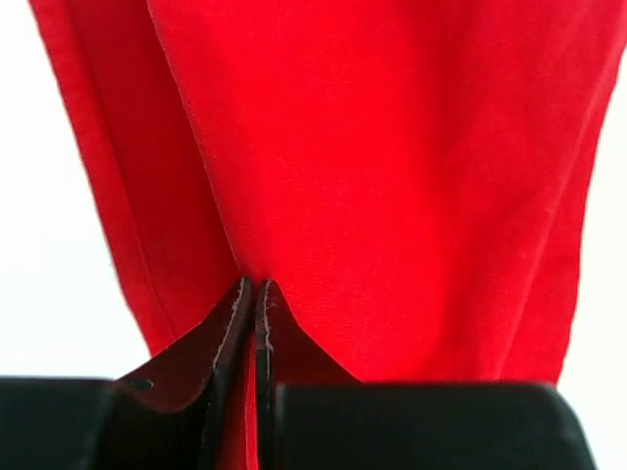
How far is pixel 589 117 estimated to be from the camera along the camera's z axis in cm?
20.2

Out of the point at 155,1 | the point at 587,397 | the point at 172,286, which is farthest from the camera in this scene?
the point at 587,397

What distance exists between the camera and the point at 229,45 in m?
0.155

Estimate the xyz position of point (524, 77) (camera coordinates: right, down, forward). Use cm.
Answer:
(7.5, -5.6, 18.7)

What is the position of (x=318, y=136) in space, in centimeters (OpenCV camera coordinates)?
(0.1, -3.3, 17.2)

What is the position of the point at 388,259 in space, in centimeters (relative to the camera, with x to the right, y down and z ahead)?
(2.7, 0.9, 19.1)

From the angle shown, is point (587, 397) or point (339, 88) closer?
point (339, 88)

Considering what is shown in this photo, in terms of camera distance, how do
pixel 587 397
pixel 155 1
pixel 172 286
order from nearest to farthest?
1. pixel 155 1
2. pixel 172 286
3. pixel 587 397

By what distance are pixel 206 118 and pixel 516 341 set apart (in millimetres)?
158

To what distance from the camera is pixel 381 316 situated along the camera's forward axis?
0.195m

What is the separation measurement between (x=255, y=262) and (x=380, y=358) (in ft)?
0.216

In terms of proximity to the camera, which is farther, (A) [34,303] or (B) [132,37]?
(A) [34,303]

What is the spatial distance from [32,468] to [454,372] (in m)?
0.198

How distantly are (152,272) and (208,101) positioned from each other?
0.221 ft

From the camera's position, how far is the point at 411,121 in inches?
7.29

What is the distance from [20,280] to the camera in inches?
7.75

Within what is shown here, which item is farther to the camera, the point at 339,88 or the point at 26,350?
the point at 26,350

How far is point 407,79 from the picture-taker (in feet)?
0.597

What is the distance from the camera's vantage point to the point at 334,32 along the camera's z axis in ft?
0.553

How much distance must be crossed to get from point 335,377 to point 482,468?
5.1cm

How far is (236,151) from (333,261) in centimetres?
5.2

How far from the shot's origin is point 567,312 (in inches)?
8.97

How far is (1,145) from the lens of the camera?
0.180 m
